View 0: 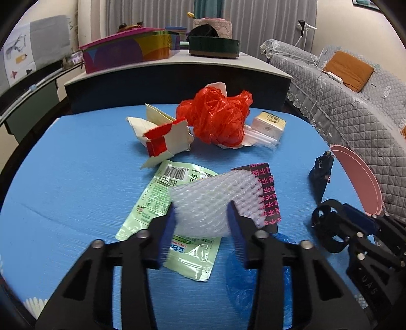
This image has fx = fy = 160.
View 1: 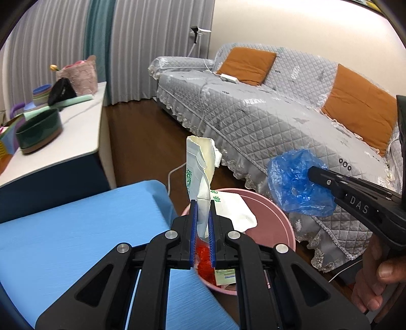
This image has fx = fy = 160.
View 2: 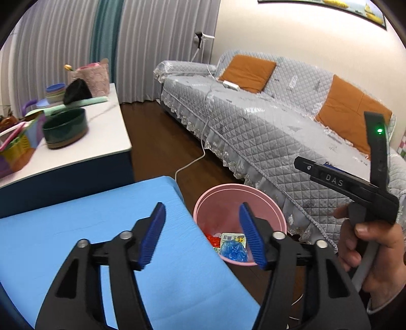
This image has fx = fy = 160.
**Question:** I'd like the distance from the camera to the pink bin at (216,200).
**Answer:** It's about 45.4 cm away.

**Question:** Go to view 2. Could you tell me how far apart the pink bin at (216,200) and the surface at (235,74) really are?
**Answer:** Best guess: 130.0 cm.

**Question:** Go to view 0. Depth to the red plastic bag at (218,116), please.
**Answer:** 17.4 cm.

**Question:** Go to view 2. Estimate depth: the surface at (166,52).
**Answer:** That's 166.0 cm.

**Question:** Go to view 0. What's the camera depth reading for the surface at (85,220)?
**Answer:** About 13.8 cm.

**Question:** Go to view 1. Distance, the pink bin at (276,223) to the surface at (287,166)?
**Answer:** Somewhere around 22.5 cm.

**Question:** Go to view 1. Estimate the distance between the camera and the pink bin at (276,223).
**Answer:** Its depth is about 32.8 cm.

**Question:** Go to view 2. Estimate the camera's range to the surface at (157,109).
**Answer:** The depth is 174.0 cm.

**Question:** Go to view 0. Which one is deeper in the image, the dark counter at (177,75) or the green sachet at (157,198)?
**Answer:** The dark counter is more distant.

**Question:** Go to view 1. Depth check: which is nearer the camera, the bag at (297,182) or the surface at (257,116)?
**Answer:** The nearer one is the bag at (297,182).

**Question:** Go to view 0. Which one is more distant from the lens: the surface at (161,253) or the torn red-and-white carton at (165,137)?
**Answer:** The torn red-and-white carton at (165,137), I'd say.

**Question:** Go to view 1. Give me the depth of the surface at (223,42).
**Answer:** The depth is 153.9 cm.

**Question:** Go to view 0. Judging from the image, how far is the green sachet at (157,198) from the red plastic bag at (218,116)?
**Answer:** Around 11.5 cm.

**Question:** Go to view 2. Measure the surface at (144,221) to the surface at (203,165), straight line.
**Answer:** Straight line: 90.2 cm.

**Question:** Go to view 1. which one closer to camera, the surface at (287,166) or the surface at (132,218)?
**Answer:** It looks like the surface at (287,166) is nearer.

